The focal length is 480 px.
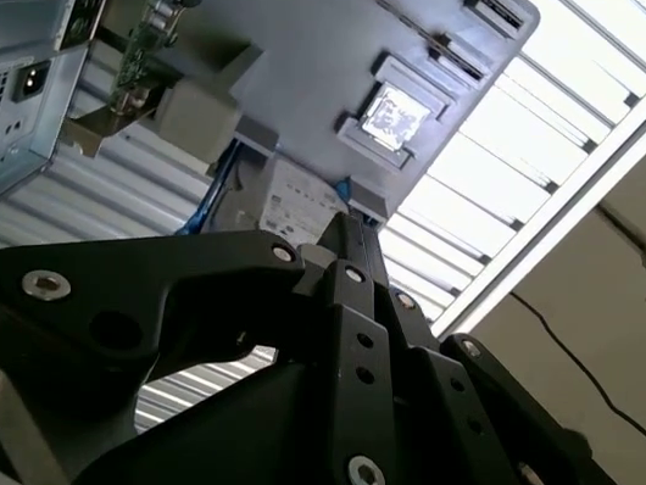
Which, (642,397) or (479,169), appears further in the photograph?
(642,397)

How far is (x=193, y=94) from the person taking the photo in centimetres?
20.1

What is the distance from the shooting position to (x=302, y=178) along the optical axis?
340 millimetres

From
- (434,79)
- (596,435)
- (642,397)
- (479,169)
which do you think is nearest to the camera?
(434,79)

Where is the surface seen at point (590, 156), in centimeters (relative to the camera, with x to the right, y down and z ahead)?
(20.3, -6.5, 36.0)

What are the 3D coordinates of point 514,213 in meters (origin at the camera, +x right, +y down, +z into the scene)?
(0.155, -0.023, 0.385)

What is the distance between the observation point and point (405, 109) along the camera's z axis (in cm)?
32.6

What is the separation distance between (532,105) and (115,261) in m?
0.335

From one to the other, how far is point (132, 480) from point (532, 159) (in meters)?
0.368

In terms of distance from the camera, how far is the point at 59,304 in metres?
0.069

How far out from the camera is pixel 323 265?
0.129m

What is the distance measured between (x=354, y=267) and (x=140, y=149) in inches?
11.44

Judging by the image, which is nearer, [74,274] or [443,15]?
[74,274]

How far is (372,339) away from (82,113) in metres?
0.336

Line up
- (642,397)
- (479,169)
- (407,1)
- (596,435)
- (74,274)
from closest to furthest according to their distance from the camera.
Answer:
(74,274)
(407,1)
(479,169)
(642,397)
(596,435)

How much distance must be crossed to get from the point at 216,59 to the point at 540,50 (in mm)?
218

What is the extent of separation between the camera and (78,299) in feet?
0.235

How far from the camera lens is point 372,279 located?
12.3 cm

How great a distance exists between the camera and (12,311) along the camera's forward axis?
0.064 metres

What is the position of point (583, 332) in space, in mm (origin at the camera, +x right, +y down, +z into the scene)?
(721, 249, 1307)

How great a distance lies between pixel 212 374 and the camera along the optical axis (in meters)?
0.478

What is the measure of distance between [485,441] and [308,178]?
0.924 feet

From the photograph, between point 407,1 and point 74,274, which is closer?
point 74,274
